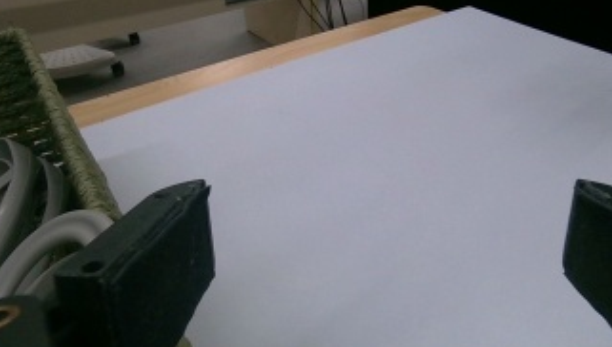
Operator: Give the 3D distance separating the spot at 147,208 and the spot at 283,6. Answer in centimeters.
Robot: 191.7 centimeters
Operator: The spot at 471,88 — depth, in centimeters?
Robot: 46.3 centimeters
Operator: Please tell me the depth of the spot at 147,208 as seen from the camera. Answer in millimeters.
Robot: 83 millimeters
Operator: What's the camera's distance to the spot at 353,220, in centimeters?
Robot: 31.1 centimeters
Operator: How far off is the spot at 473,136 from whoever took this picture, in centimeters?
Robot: 39.1 centimeters
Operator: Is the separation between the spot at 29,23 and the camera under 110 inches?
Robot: yes
